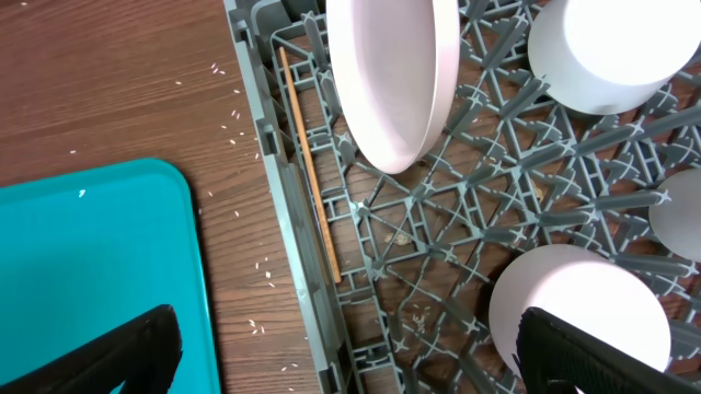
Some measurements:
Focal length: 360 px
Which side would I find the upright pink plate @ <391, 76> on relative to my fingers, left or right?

right

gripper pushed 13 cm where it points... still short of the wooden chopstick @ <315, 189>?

yes

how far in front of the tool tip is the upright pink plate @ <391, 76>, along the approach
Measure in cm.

around 21.7 cm

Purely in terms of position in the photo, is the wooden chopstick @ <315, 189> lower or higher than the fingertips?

higher

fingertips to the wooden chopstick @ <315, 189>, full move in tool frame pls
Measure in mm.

31 mm to the left, then 64 mm down, then 236 mm forward

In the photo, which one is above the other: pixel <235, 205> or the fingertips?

pixel <235, 205>

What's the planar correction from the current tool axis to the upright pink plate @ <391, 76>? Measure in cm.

3.3 cm to the right, then 4.1 cm up

